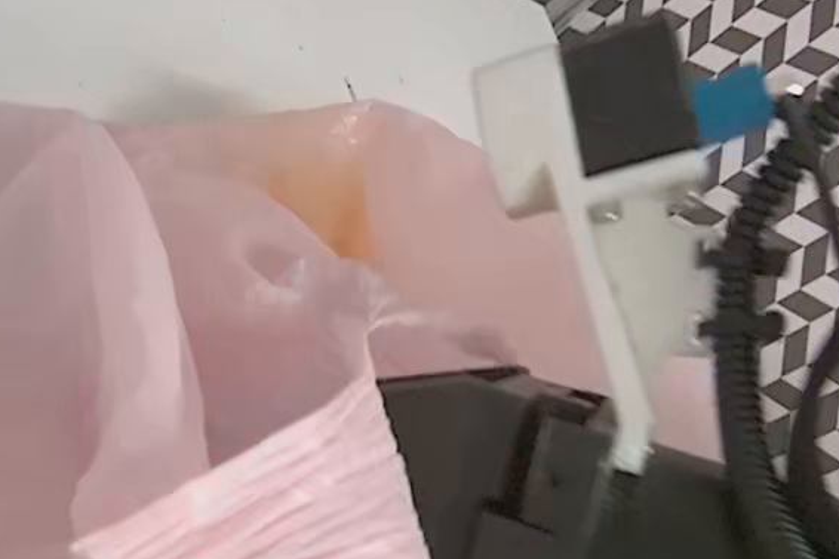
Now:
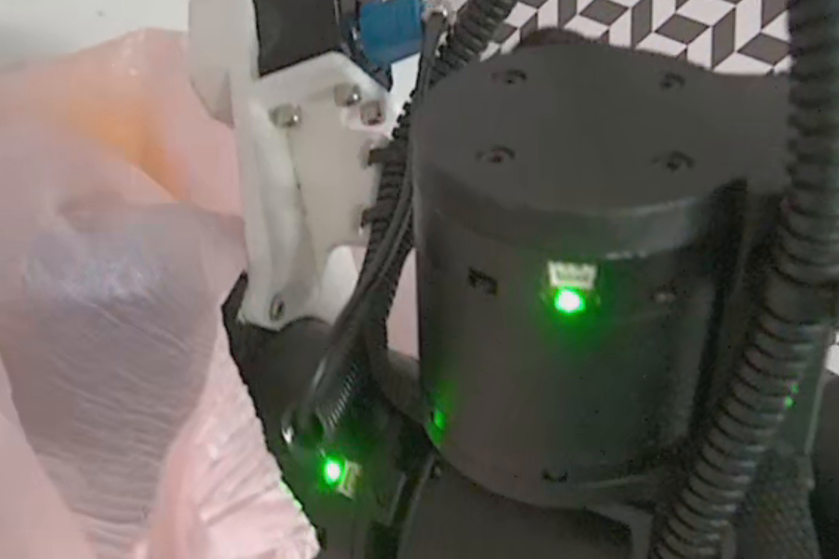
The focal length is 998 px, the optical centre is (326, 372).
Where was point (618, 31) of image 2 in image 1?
hidden
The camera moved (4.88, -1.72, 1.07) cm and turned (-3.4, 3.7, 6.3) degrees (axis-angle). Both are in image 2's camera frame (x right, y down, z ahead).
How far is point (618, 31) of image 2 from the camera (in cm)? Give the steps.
In image 1: hidden, so can't triangulate
Estimated depth ≈ 75.6 cm
